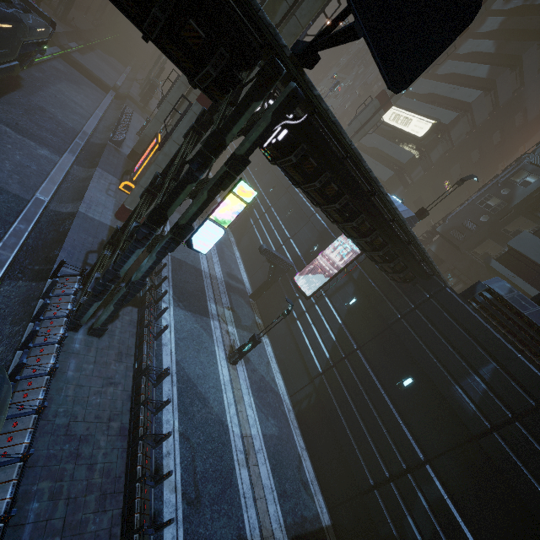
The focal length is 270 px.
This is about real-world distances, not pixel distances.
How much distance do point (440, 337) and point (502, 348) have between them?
2381 millimetres

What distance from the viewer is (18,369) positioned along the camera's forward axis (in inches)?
317

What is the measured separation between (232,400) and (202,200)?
1096 cm

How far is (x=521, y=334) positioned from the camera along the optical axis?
12.0 meters

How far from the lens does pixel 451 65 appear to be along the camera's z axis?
35062 mm

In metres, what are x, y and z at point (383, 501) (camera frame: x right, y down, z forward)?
(5.36, 10.94, 12.75)

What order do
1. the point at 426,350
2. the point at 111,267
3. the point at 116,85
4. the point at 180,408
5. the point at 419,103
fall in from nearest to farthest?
the point at 111,267 → the point at 180,408 → the point at 426,350 → the point at 419,103 → the point at 116,85

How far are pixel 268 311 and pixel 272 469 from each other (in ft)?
38.1

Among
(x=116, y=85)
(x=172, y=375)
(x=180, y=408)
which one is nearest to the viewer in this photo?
(x=180, y=408)

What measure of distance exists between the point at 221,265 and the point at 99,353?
563 inches

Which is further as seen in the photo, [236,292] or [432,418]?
[236,292]

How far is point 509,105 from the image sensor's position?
32688 millimetres

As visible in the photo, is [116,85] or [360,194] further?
[116,85]

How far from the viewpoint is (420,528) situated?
37.4 ft

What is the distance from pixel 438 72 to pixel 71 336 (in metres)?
49.2

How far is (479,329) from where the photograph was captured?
12.8 m

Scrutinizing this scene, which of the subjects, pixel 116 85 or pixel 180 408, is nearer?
pixel 180 408

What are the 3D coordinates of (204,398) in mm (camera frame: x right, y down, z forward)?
(-3230, 6355, 13336)

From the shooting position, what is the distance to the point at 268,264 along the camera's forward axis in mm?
25328

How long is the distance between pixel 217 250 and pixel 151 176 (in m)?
10.3

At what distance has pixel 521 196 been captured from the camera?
2348 centimetres

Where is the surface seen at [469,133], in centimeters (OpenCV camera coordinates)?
(2508, -1713, 3394)

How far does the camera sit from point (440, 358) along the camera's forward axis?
13328mm
